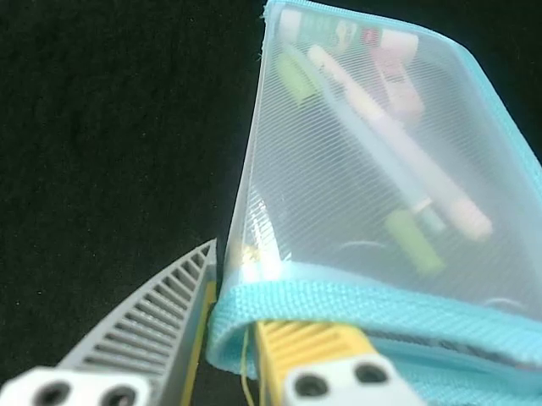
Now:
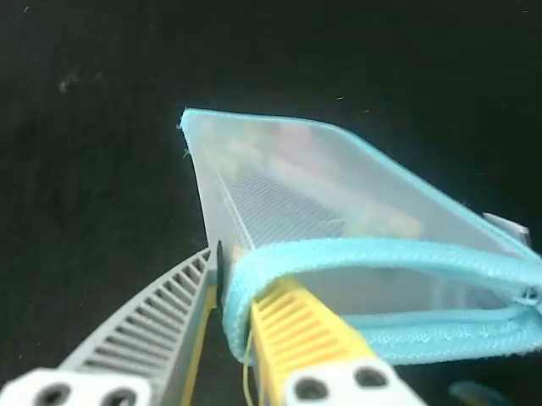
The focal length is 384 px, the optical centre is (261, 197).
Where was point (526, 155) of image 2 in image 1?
out of view
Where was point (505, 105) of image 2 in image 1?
out of view
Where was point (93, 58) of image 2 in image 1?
out of view
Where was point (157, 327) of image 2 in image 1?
on the gripper
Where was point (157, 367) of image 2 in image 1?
on the gripper
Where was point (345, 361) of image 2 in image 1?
on the gripper
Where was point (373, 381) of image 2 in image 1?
on the gripper
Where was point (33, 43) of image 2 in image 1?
out of view
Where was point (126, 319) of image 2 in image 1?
on the gripper
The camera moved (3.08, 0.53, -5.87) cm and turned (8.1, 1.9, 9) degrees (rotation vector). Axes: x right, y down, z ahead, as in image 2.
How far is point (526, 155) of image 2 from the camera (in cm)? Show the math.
In image 1: out of view, so can't triangulate
Estimated depth: about 31.9 cm
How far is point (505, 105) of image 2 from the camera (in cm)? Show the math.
In image 1: out of view, so can't triangulate
Estimated depth: about 33.1 cm
